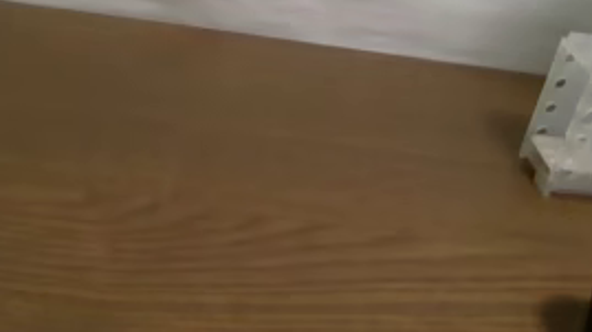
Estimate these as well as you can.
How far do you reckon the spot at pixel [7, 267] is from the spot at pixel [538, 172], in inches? about 13.4 inches
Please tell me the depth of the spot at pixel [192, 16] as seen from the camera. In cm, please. about 61.9 centimetres
